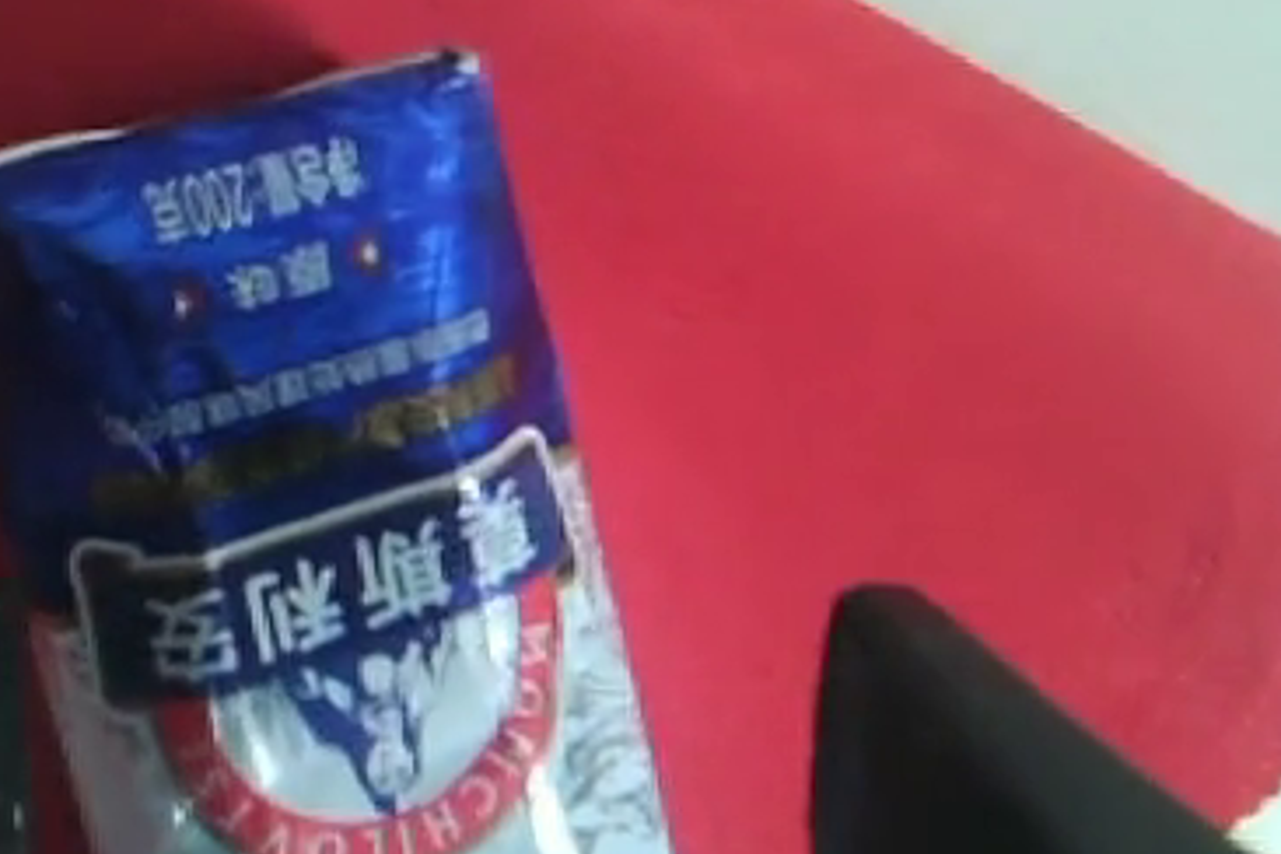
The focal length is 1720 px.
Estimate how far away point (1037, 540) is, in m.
0.212
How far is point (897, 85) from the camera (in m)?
0.204
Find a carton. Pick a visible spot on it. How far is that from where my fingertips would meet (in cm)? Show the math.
Where the fingertips would meet: pixel (408, 687), depth ≈ 12.0 cm
Carton: pixel (323, 512), depth ≈ 13.8 cm
Forward = object depth - fingertip depth = 13.8 - 12.0 = 1.8 cm
Right of the fingertips ≈ -0.7 cm
Down from the fingertips ≈ -0.9 cm
Total distance = √(forward² + right² + down²) = √(1.8² + (-0.7)² + (-0.9)²) = 2.1 cm
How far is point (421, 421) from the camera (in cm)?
14.1
